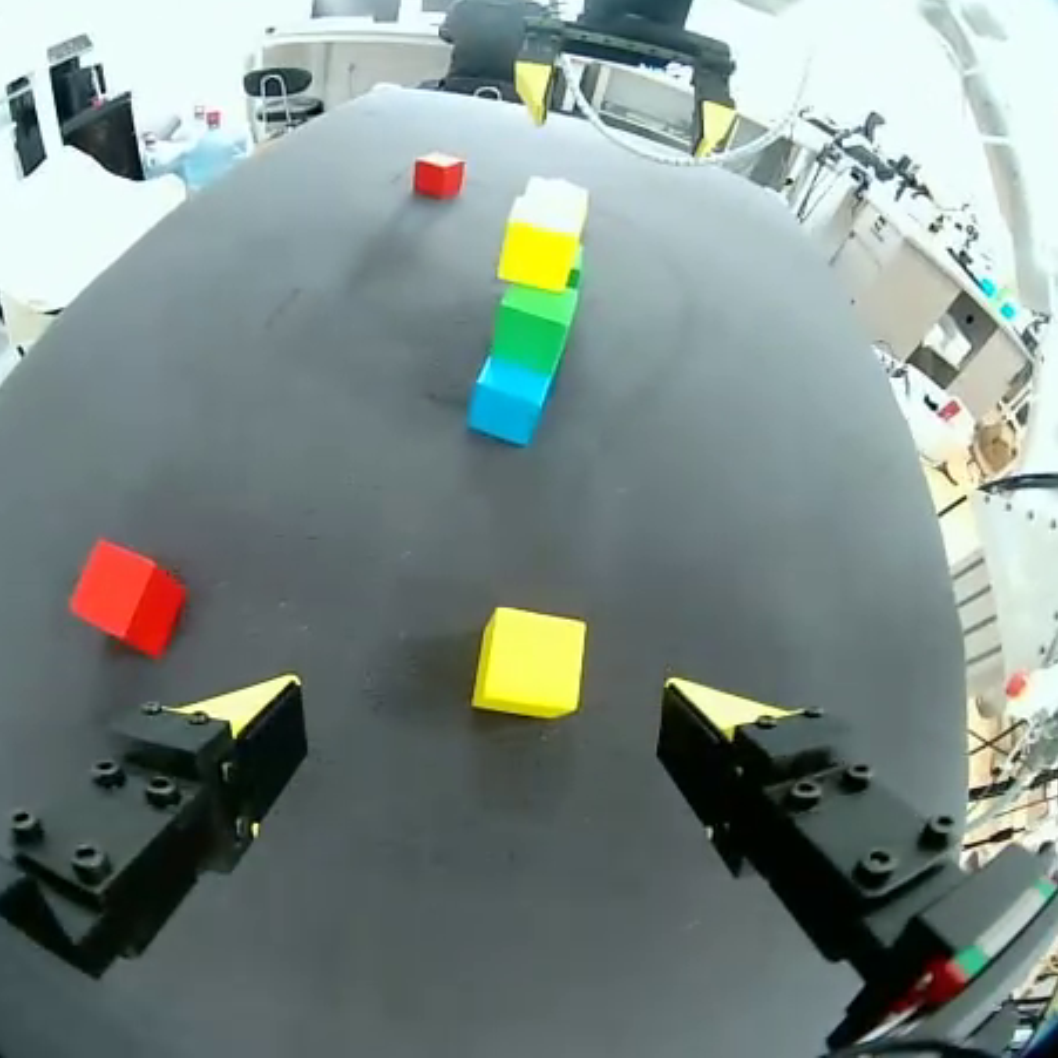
Which way should I slide the crop box to centre the red cube located at (x=125, y=594), right or left?
Answer:
left
If the red cube located at (x=125, y=594) tows the blue cube located at (x=507, y=402) behind it, which way is the pair heading in the image, right or left?
Answer:
left
